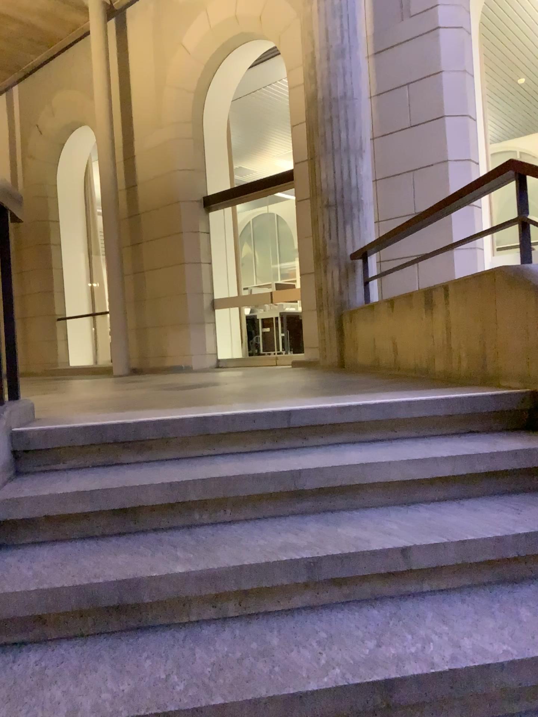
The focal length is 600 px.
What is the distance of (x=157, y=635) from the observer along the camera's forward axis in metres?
1.46

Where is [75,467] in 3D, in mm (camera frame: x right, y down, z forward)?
(-643, 392, 1998)

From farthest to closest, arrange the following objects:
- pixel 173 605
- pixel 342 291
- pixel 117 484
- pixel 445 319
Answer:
pixel 342 291 > pixel 445 319 > pixel 117 484 > pixel 173 605

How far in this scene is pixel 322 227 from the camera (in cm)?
495

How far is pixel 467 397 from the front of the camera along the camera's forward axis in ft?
7.54

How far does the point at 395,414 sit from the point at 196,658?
1231mm

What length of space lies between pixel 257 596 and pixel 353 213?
12.8ft

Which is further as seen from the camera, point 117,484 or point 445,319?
point 445,319

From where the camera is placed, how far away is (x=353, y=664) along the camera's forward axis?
1279 mm

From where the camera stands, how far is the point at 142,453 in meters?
2.08

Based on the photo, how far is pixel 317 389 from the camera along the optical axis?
272 centimetres

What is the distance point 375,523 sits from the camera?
1722 mm

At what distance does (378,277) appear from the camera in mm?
4449

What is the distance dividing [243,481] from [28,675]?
0.77m

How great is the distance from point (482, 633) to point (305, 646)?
41 cm

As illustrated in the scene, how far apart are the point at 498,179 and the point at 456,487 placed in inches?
61.5

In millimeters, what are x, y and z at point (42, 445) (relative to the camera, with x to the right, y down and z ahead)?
(-789, 331, 2088)

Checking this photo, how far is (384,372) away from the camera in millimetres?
3861

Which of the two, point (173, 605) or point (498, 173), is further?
point (498, 173)

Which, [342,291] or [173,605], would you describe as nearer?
[173,605]

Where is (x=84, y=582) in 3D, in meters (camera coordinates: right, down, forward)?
(-0.45, 0.57, 1.47)

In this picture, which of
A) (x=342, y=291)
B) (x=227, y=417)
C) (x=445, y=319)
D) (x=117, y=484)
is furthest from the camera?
(x=342, y=291)

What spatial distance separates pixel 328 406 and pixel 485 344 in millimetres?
880
